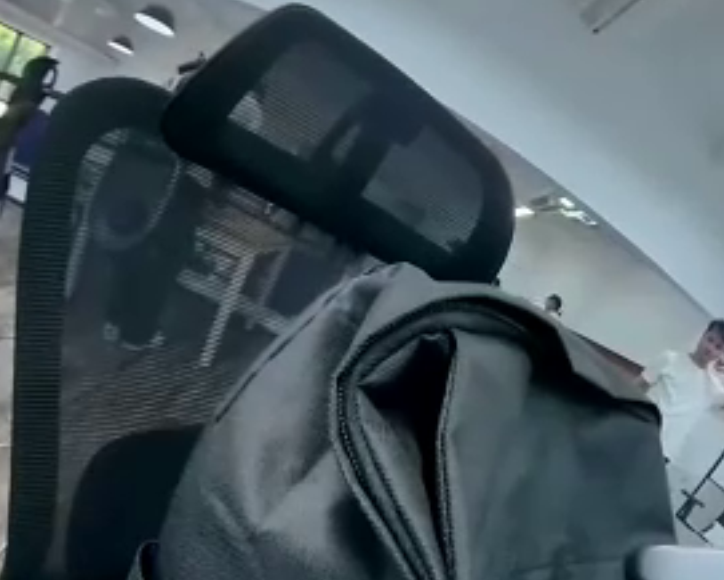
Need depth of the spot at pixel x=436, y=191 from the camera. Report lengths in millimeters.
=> 393 millimeters
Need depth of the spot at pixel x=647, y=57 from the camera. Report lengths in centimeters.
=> 268.5 centimeters
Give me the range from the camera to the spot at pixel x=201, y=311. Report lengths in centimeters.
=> 34.1 centimeters
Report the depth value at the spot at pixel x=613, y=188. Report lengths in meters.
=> 2.912 meters
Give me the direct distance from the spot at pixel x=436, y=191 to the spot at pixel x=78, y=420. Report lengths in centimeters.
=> 36.8 centimeters
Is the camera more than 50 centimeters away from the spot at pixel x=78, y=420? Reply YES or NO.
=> NO
